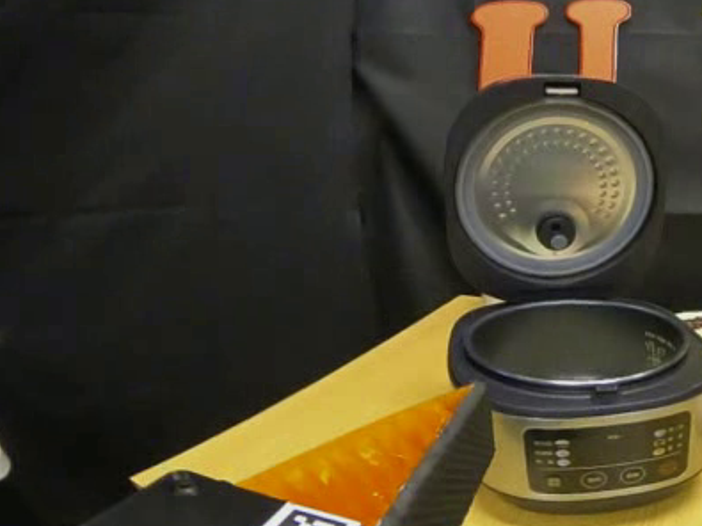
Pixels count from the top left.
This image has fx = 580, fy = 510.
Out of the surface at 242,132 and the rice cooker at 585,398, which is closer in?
the rice cooker at 585,398
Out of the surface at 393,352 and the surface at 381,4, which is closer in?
the surface at 393,352
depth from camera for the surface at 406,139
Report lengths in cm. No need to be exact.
around 111 cm
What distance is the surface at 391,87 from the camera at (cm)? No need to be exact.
around 109 cm
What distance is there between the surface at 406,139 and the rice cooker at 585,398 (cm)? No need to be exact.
around 84 cm
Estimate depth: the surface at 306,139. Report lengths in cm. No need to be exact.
around 110 cm
